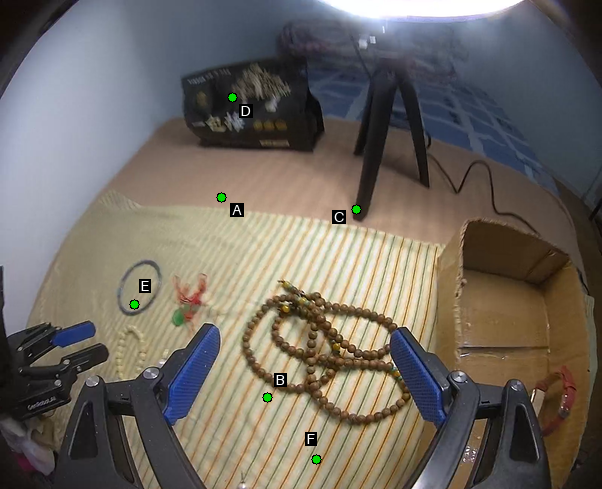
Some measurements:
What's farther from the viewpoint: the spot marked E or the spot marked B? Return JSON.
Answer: {"value": "spot marked E"}
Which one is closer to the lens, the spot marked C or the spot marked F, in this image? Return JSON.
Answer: {"value": "spot marked F"}
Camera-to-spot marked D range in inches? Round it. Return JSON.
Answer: {"value_in": 11}
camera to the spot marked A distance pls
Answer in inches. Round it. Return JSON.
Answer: {"value_in": 11}
